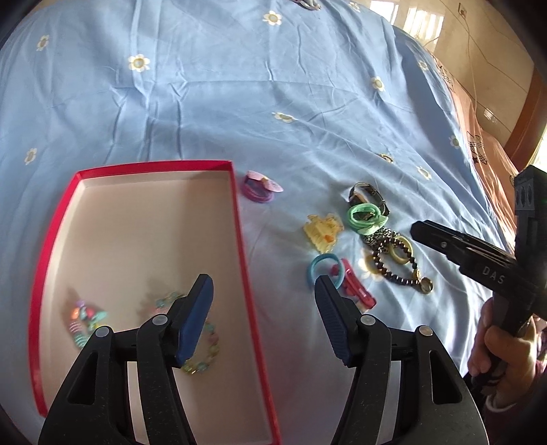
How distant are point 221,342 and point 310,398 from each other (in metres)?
0.09

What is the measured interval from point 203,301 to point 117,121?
40.6cm

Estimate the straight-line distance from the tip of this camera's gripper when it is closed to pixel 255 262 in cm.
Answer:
6.8

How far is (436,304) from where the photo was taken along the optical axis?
178mm

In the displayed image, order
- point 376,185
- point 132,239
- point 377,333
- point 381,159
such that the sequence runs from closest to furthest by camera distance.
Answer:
point 377,333 < point 132,239 < point 376,185 < point 381,159

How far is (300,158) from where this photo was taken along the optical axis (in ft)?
0.94

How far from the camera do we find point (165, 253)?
0.608ft

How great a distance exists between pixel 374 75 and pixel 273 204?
513 millimetres

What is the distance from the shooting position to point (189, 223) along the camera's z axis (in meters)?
0.21

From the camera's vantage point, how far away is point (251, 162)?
285 mm

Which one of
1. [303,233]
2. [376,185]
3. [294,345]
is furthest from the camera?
[376,185]

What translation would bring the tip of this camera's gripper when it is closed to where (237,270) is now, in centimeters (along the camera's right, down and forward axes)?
(-2.3, 0.6, 5.6)

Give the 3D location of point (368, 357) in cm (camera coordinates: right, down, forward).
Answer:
(3.4, 4.3, 5.3)

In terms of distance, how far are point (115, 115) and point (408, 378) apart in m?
0.51

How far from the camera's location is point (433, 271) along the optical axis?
8.31 inches

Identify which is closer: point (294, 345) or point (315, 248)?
point (294, 345)

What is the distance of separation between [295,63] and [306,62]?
0.03 meters

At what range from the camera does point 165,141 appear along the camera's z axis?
299 millimetres

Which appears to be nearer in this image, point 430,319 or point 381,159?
point 430,319

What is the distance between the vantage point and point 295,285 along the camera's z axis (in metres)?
0.19

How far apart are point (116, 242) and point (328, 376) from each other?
0.23 m

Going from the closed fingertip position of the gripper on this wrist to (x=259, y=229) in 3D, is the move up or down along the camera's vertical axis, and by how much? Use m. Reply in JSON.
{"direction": "up", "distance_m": 0.030}

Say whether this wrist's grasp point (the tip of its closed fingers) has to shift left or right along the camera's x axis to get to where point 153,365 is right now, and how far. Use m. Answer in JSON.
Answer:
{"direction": "left", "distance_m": 0.034}

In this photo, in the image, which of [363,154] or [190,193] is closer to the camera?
[190,193]

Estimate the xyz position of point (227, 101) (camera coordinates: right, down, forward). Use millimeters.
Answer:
(-72, -247, 368)

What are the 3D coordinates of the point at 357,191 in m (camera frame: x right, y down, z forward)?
(0.135, -0.048, 0.280)

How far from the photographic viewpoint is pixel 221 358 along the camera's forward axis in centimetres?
14.0
